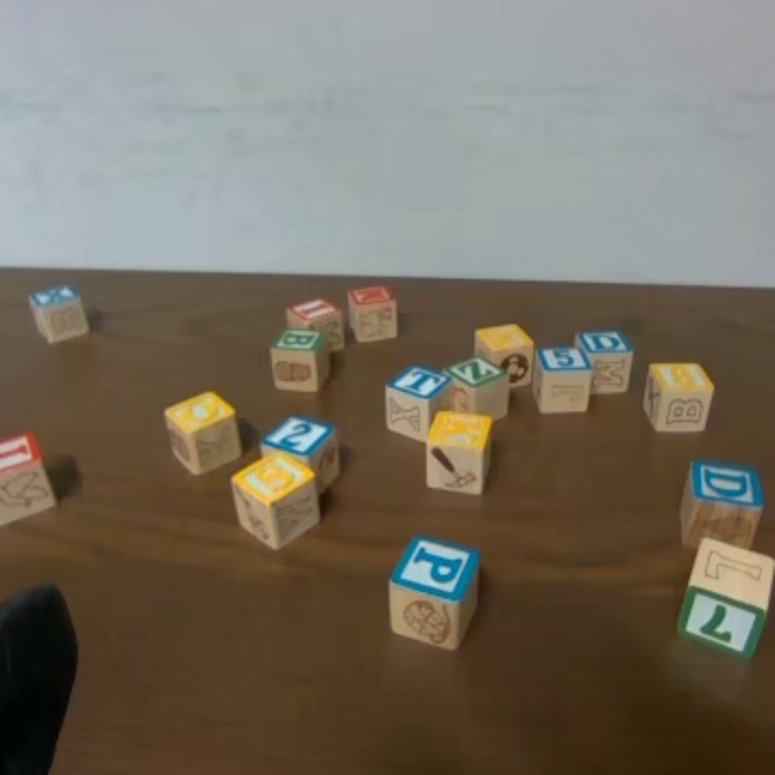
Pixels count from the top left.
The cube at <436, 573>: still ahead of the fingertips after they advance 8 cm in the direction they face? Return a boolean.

true

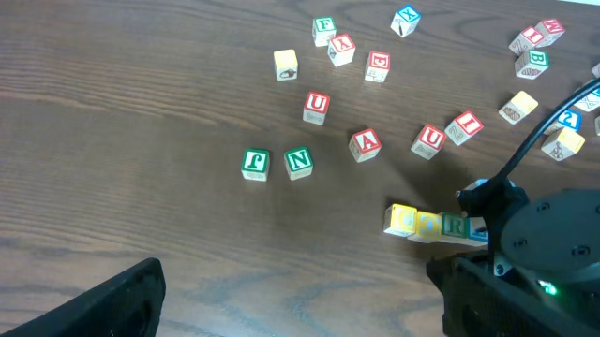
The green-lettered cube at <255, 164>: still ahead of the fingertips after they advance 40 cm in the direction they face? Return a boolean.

false

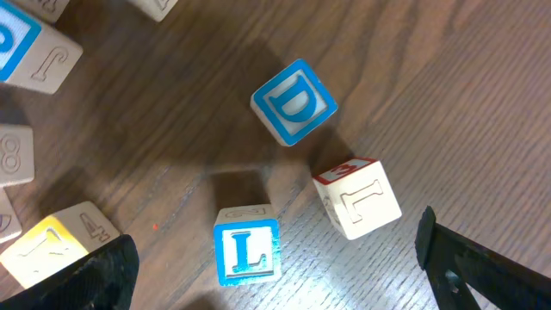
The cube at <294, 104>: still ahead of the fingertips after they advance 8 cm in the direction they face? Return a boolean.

false

